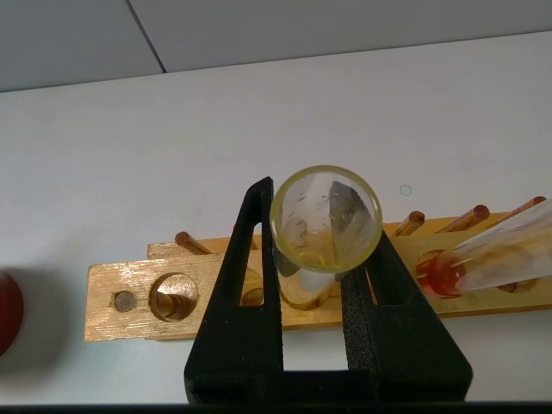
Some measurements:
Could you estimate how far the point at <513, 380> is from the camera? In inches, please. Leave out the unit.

9

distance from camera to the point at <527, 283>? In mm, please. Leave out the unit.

162

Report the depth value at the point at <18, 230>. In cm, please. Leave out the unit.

28

